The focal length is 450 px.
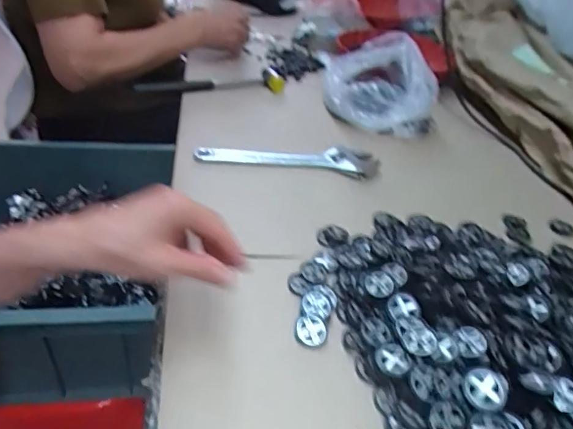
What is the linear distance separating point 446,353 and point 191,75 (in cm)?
68.3

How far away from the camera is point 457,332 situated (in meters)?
0.358

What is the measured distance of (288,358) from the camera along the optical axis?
373 millimetres

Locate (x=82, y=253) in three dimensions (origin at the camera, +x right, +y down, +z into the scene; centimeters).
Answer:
(-13.6, 2.6, 29.7)

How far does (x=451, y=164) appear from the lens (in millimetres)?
714

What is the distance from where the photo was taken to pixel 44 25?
624 mm

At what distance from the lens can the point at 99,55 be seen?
0.673m

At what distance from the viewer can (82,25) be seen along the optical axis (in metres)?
0.646

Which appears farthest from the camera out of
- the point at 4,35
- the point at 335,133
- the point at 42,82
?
the point at 4,35

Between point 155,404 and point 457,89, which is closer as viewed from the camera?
point 155,404

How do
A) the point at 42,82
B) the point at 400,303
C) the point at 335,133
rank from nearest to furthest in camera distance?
the point at 400,303
the point at 335,133
the point at 42,82

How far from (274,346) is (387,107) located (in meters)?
0.439

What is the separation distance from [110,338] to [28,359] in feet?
0.333

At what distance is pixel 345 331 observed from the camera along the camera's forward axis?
0.396 meters

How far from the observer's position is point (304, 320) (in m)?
0.388

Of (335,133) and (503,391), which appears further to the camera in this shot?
(335,133)

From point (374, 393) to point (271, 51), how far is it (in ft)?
2.515

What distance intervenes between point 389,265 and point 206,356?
0.184 meters

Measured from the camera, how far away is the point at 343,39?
36.37 inches

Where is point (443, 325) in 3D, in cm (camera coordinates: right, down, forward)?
(12.6, 8.9, 36.7)

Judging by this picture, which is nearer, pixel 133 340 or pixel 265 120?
pixel 133 340

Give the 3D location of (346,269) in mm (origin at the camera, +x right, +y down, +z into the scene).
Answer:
(58, 53, 437)

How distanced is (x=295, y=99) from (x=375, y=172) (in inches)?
9.35
